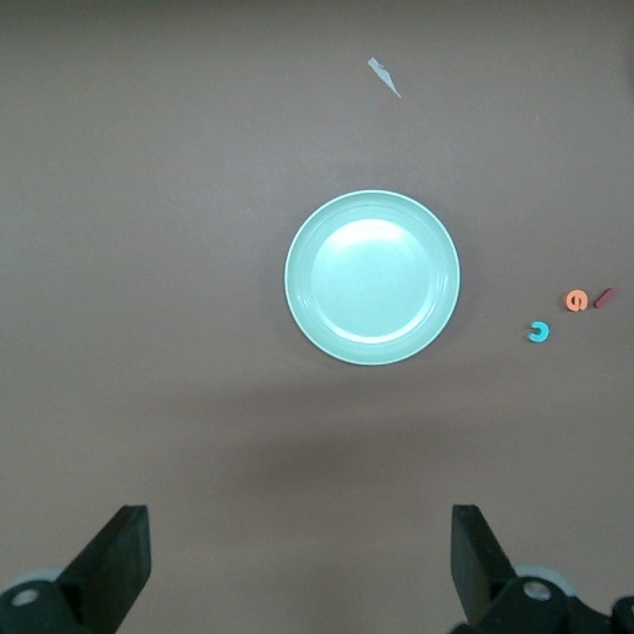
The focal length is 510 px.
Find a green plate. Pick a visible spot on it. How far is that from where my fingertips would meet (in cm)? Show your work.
Where the fingertips would meet: pixel (302, 516), depth ~ 16.4 cm
Green plate: pixel (373, 263), depth ~ 59.3 cm
Ahead = object depth - fingertip depth = 59.3 - 16.4 = 42.9 cm
Right of the fingertips ~ 5.5 cm
Down from the fingertips ~ -13.1 cm
Distance = sqrt(ahead**2 + right**2 + down**2) = sqrt(42.9**2 + 5.5**2 + (-13.1)**2) = 45.2 cm
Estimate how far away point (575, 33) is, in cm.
57.3
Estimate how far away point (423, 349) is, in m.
0.612
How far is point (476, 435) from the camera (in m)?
0.624
